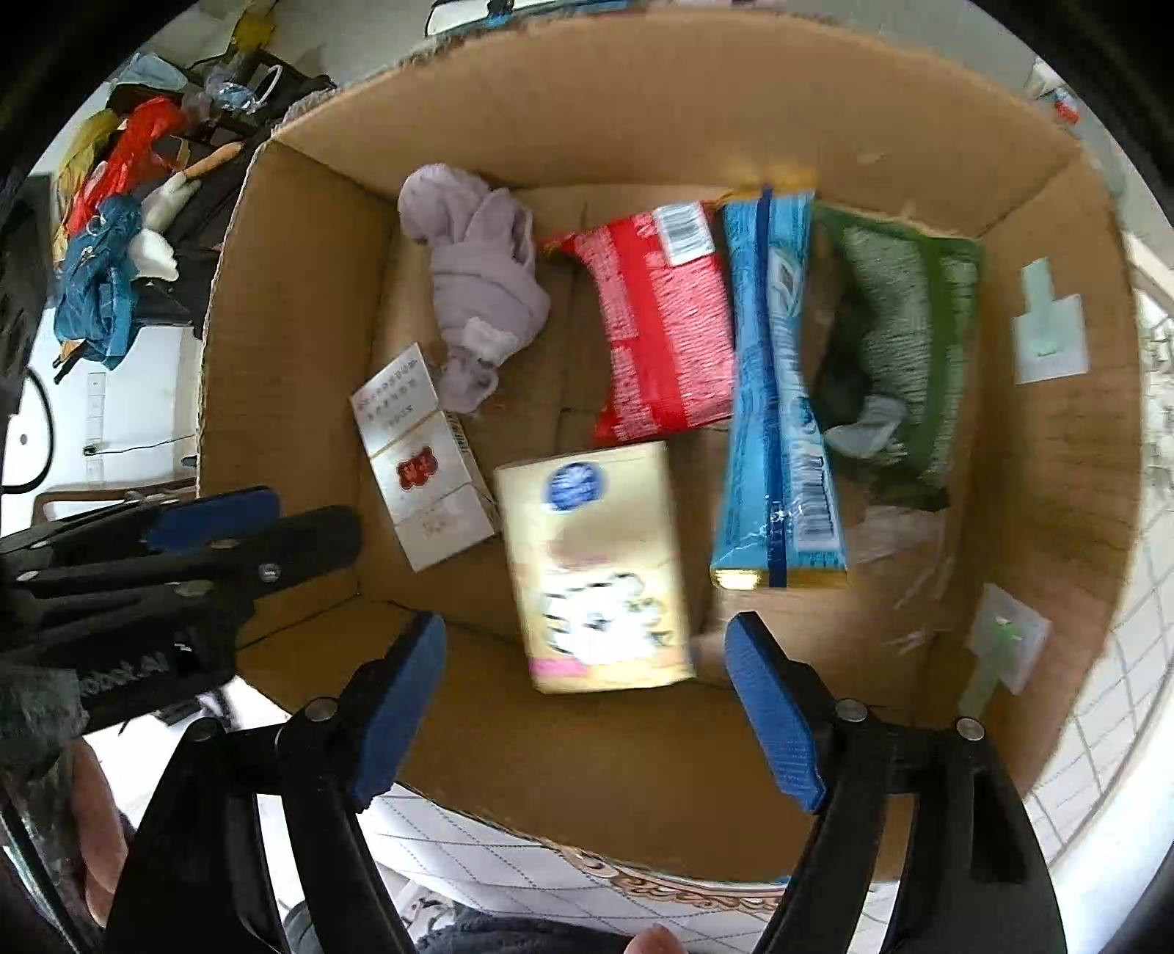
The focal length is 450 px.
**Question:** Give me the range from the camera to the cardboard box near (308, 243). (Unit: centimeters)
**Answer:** 16.1 cm, roughly.

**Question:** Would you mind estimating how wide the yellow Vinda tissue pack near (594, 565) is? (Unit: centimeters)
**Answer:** Probably around 6.0 cm.

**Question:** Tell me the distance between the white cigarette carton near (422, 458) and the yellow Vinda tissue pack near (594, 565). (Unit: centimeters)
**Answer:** My estimate is 10.3 cm.

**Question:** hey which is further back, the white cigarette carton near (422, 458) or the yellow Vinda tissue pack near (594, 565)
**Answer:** The white cigarette carton is the more distant one.

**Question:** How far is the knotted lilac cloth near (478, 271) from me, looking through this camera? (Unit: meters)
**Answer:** Roughly 0.153 m.

